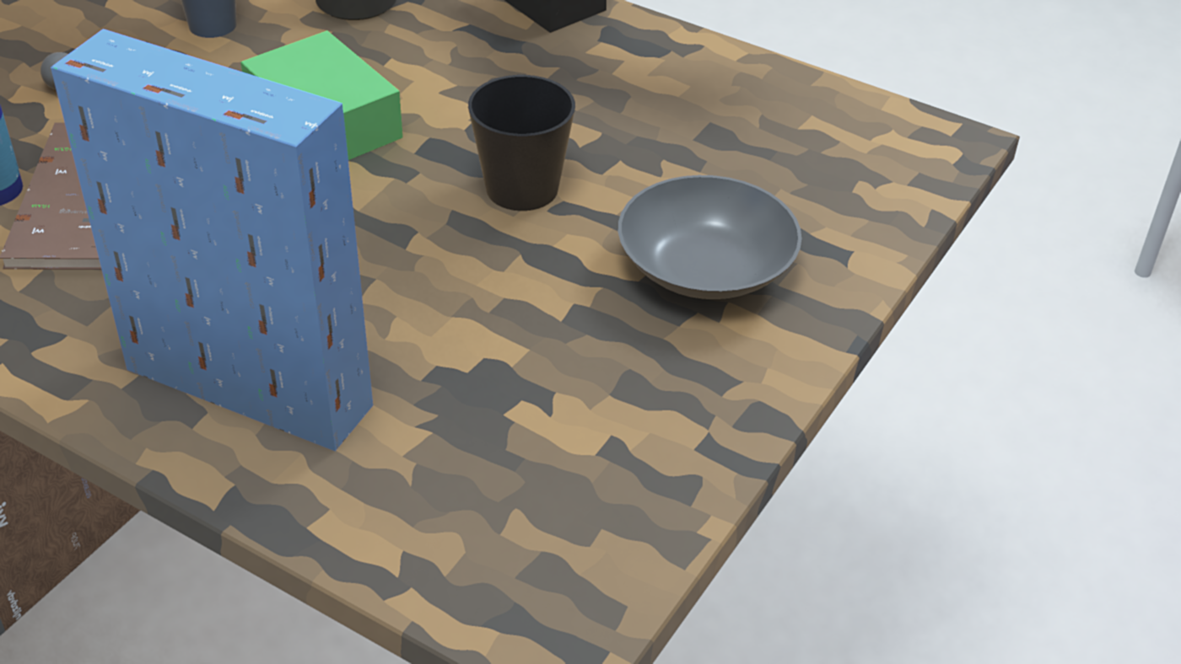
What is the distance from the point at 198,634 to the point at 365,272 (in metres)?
0.960

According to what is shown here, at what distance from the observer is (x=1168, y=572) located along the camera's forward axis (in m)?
2.152

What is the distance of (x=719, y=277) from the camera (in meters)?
1.257

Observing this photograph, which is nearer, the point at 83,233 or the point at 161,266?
the point at 161,266

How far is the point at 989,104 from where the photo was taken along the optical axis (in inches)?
118.16

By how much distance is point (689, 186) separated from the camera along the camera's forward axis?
1301 mm

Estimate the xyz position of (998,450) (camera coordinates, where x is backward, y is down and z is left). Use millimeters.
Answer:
(-2317, 180, -618)

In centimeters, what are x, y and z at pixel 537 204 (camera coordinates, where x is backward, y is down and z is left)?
(-131.9, -11.0, 4.5)

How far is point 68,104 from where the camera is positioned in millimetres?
997

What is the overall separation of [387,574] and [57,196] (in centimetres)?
50.1

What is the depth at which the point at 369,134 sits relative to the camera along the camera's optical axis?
4.482 ft

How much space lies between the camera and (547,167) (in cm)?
129.0

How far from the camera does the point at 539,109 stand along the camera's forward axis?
1330 millimetres

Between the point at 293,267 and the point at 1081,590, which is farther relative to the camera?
the point at 1081,590

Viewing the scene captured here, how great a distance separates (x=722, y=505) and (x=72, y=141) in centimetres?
50.9

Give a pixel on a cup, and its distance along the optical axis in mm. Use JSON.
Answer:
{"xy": [521, 157], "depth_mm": 1271}

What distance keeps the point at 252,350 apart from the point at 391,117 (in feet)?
1.198

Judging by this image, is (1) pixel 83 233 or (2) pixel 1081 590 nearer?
(1) pixel 83 233
